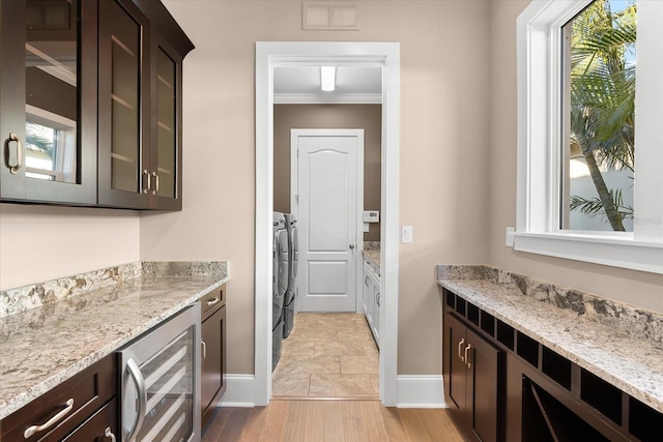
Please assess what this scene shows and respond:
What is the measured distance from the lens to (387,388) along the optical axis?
2471 mm

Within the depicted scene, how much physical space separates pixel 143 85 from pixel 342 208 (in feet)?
10.4

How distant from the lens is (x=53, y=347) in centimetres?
109

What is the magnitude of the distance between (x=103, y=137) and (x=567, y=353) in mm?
1800

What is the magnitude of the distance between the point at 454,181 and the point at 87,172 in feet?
6.60

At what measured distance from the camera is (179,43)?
7.43 ft

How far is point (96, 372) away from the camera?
109cm

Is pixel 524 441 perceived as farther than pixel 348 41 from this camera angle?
No

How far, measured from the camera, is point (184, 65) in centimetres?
243

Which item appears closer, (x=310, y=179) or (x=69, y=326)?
(x=69, y=326)

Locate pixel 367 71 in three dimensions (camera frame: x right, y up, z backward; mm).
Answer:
(373, 1558, -3963)

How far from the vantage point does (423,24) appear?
245 centimetres

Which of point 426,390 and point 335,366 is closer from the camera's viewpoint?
point 426,390

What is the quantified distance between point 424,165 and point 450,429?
160cm

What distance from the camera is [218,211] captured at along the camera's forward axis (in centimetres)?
246

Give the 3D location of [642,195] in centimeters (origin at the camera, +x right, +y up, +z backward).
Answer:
(105, 9, -128)

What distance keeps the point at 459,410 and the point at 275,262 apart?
176cm

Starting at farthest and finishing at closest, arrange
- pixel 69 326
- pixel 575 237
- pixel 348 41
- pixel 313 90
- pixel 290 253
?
pixel 313 90 → pixel 290 253 → pixel 348 41 → pixel 575 237 → pixel 69 326

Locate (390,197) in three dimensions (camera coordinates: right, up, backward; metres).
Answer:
(0.38, 0.15, -2.45)

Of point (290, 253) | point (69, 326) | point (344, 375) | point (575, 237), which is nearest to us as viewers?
point (69, 326)

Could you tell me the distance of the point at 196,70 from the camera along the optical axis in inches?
96.0

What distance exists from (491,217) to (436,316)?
28.7 inches

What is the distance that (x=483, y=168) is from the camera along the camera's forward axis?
2.47m
